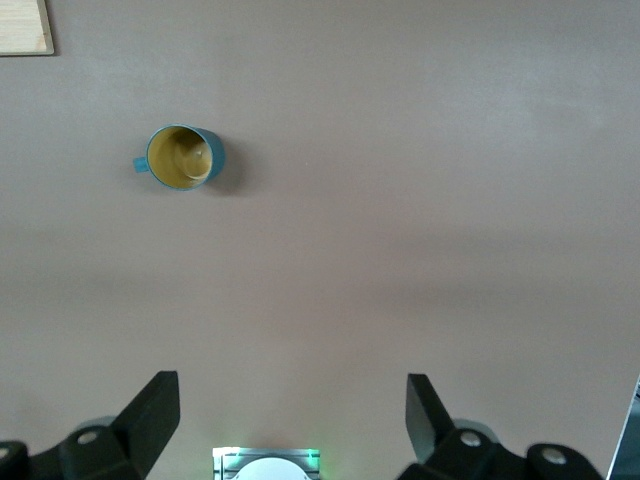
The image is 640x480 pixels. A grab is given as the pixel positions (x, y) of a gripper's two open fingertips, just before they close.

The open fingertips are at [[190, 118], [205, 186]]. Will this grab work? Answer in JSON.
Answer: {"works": false, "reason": "blocked"}

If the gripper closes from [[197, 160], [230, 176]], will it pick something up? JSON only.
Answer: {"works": true}

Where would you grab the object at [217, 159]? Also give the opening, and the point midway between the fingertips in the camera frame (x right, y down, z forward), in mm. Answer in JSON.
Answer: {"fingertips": [[199, 159], [230, 144]], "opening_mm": 47, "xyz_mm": [-144, -120, 518]}

